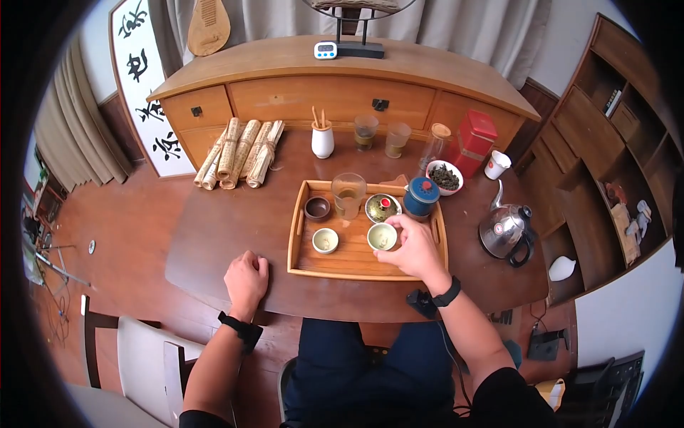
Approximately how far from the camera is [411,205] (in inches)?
19.82

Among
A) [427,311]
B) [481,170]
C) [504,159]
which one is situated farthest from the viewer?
[481,170]

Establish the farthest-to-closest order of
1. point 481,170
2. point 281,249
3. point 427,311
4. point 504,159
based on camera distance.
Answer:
point 481,170 → point 504,159 → point 281,249 → point 427,311

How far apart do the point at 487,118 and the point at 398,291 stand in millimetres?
564

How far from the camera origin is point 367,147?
69.1cm

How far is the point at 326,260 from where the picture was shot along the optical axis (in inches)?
19.20

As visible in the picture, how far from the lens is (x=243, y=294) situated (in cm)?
38.3

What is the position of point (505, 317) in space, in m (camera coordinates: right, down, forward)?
(0.764, 0.518, 0.852)

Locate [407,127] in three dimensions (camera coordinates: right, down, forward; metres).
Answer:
(0.154, -0.272, 0.616)

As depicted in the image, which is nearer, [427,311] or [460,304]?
[460,304]

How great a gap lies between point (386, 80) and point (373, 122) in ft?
0.460

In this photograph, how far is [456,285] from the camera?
14.22 inches

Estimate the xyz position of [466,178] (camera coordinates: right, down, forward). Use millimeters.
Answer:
(368, -130, 659)

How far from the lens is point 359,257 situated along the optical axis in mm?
498

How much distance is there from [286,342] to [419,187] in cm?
93.9

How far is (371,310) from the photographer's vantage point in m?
0.441

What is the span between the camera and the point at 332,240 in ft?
1.602

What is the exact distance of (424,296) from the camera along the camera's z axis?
376 millimetres

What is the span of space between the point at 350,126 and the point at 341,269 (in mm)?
516

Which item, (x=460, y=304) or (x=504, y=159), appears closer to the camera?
(x=460, y=304)

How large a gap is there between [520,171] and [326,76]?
1658 millimetres

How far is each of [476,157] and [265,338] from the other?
1165mm

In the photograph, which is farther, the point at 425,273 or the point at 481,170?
the point at 481,170
